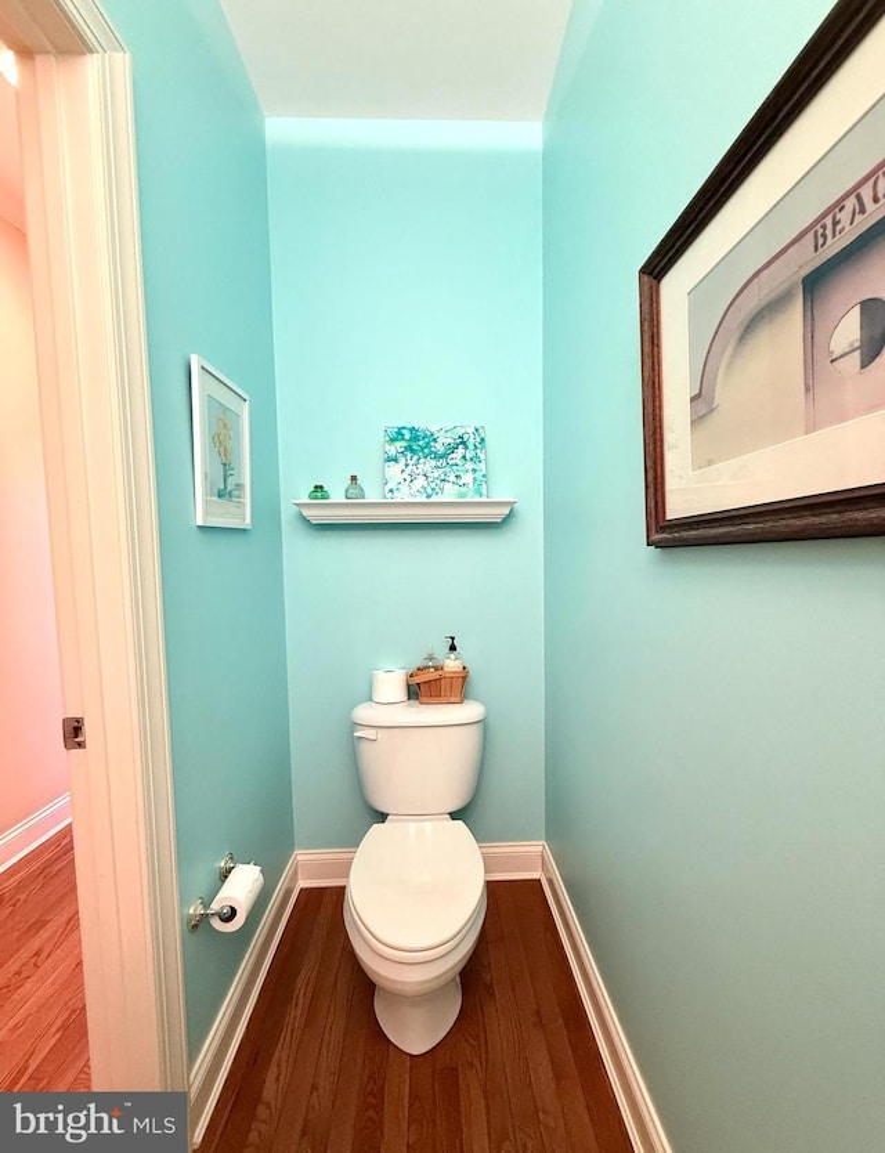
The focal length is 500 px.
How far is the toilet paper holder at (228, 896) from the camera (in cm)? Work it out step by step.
Endpoints: (238, 862), (191, 932)
True size ≈ 17.8 cm
Apparent size = sqrt((238 - 191)^2 + (932 - 862)^2) = 84 px
Distance from the camera = focal length * true size / apparent size = 500 * 17.8 / 84 = 106.0 cm
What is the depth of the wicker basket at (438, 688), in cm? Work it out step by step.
Endpoints: (408, 682), (467, 679)
True size ≈ 19.5 cm
Apparent size = sqrt((467 - 408)^2 + (682 - 679)^2) = 59 px
Distance from the camera = focal length * true size / apparent size = 500 * 19.5 / 59 = 165.3 cm
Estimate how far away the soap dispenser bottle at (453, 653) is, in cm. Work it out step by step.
Endpoints: (450, 636), (455, 671)
True size ≈ 12.1 cm
Apparent size = sqrt((455 - 450)^2 + (671 - 636)^2) = 35 px
Distance from the camera = focal length * true size / apparent size = 500 * 12.1 / 35 = 172.9 cm
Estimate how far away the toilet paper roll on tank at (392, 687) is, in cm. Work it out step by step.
Endpoints: (371, 686), (408, 686)
True size ≈ 12.2 cm
Apparent size = 408 - 371 = 37 px
Distance from the camera = focal length * true size / apparent size = 500 * 12.2 / 37 = 164.9 cm
